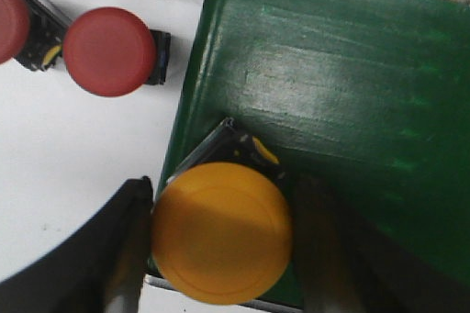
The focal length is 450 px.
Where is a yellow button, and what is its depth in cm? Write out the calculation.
Position in the image: (221, 233)
Edges: (221, 162), (221, 304)
Size in pixels = 304 - 162 = 142 px
Real size ≈ 3.7 cm
Distance = focal length · real size / size in pixels = 450 · 3.7 / 142 = 11.7 cm
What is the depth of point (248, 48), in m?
0.193
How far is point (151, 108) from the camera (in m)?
0.264
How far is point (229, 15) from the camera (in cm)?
19.2
